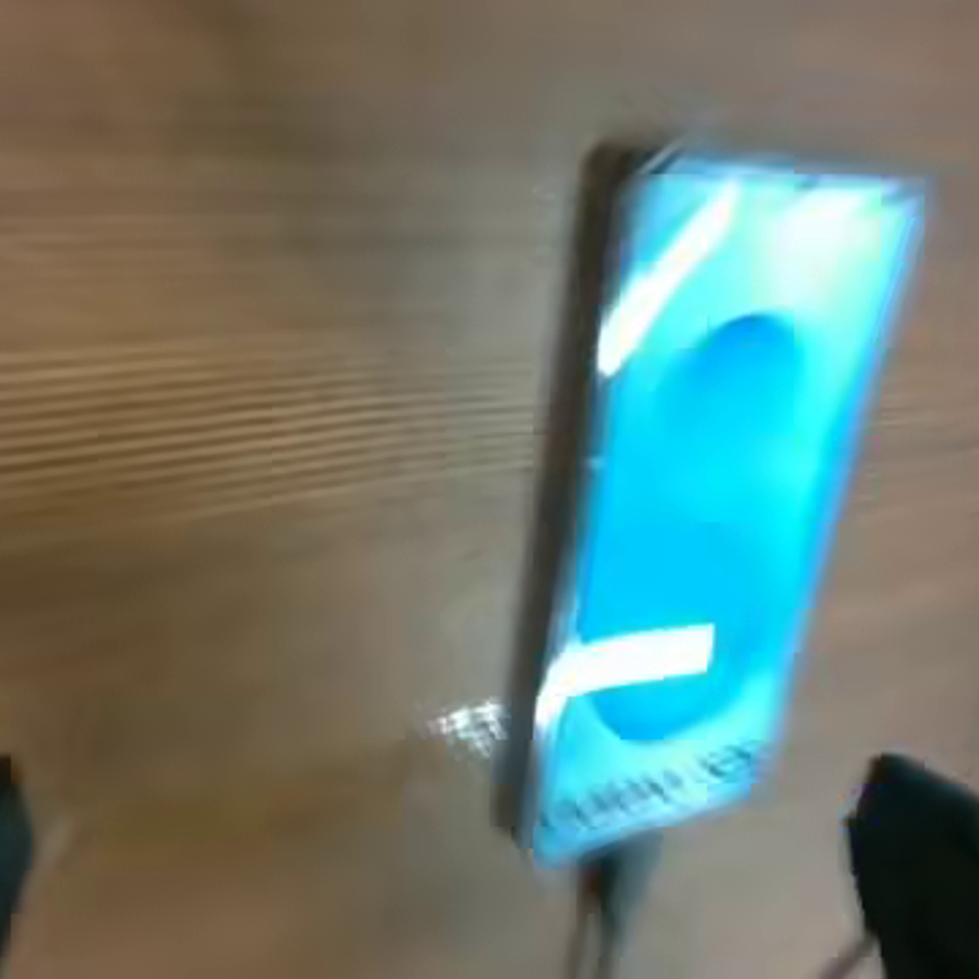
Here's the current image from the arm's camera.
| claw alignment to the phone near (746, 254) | 5 cm to the right / 4 cm up |
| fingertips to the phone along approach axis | 8 cm |
